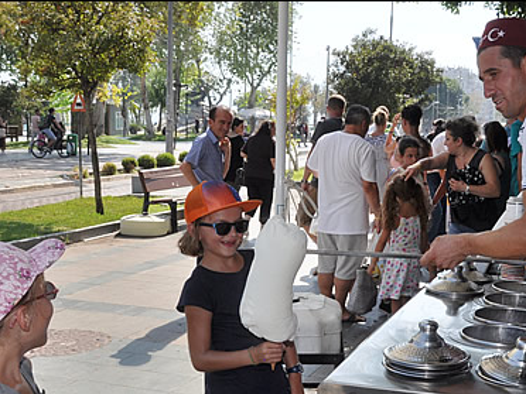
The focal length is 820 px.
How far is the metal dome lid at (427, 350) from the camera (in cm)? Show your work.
Opposite edges: (383, 356), (469, 356)
Actual span ≈ 30.5 cm
Apparent span = 469 - 383 = 86 px
Distance = focal length × actual span / apparent span = 820 × 30.5 / 86 = 290.8 cm
